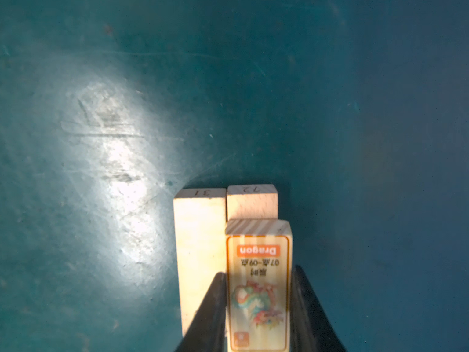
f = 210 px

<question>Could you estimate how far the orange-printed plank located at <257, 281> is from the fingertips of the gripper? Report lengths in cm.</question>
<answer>The orange-printed plank located at <257, 281> is 0.6 centimetres away.</answer>
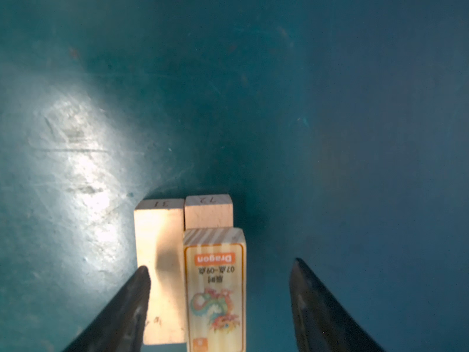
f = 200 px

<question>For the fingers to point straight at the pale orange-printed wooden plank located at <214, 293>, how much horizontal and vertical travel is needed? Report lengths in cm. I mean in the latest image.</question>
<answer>Adjust 0.2 centimetres to the right and 0.6 centimetres down.</answer>
